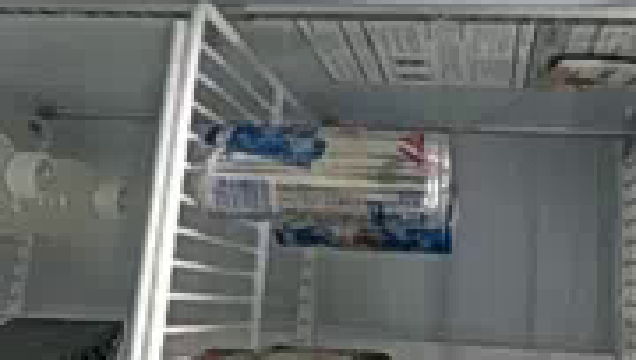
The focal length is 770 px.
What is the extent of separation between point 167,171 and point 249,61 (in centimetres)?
13.1

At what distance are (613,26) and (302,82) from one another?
0.813 ft

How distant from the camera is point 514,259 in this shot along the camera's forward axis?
685 millimetres

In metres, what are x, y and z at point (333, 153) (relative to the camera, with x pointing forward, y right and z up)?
(0.406, 0.009, 0.014)

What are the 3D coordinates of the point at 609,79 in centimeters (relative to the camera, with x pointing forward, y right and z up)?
(49.0, 19.4, 6.7)

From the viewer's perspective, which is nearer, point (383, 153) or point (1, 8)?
point (383, 153)

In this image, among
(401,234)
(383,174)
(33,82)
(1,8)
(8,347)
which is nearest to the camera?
(8,347)

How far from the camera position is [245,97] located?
19.73 inches

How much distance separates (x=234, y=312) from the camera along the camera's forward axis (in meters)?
0.52

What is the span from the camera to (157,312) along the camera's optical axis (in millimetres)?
381

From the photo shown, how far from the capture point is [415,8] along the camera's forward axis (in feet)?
1.35

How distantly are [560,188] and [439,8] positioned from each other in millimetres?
330

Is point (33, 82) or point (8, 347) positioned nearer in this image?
point (8, 347)

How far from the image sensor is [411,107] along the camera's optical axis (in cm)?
62.9

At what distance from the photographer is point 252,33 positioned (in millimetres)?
478

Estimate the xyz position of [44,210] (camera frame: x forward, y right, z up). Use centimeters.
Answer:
(54.9, -18.6, -1.9)

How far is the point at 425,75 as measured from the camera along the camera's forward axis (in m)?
0.54

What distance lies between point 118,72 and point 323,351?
0.923 ft

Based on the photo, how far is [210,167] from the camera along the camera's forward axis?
1.371ft

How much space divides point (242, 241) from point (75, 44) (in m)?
0.17

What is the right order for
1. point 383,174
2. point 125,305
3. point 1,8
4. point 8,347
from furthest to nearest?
point 125,305 > point 1,8 > point 383,174 > point 8,347

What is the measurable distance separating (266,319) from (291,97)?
0.18 m

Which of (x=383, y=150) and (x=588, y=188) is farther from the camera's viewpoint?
(x=588, y=188)
